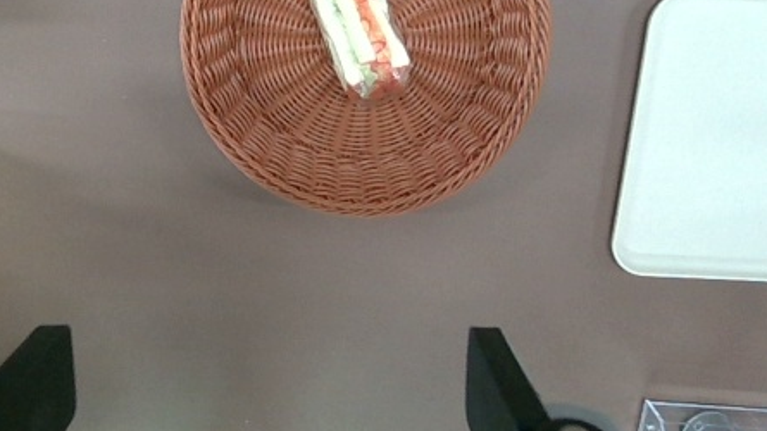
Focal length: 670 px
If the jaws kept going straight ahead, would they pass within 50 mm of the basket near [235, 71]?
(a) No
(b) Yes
a

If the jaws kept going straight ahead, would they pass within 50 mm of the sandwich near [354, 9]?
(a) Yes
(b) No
b

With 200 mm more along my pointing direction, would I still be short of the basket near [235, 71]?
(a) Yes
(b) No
a

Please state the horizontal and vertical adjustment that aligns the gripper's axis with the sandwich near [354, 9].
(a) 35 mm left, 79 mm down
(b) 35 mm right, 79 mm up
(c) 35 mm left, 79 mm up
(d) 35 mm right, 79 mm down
b

